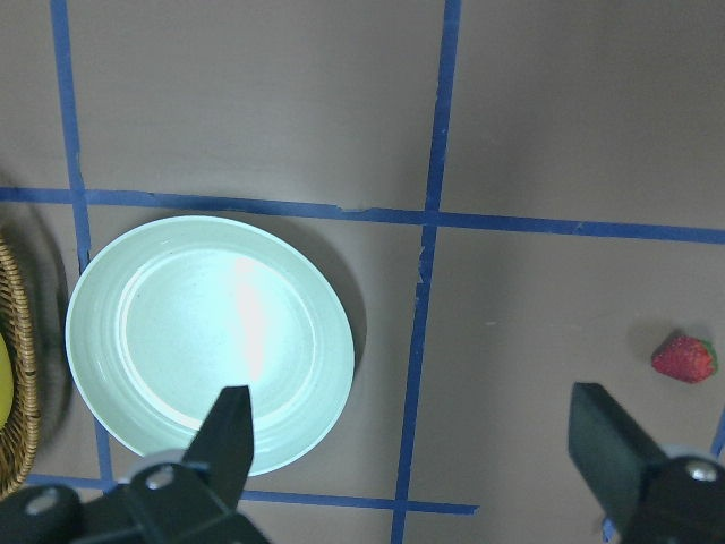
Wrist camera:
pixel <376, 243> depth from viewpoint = 14.2 inches
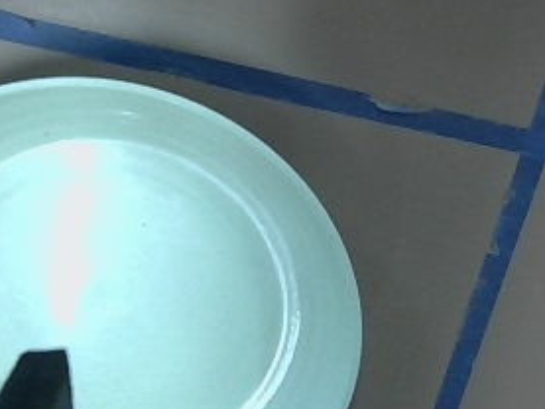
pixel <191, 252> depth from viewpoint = 13.7 inches
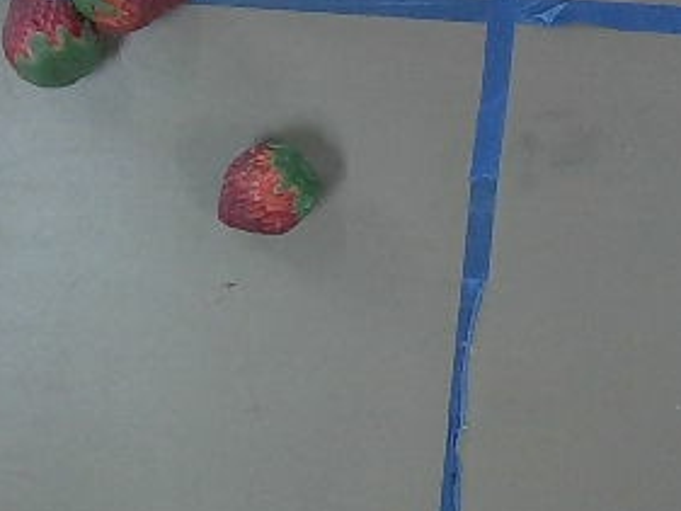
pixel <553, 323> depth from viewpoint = 16.8 inches
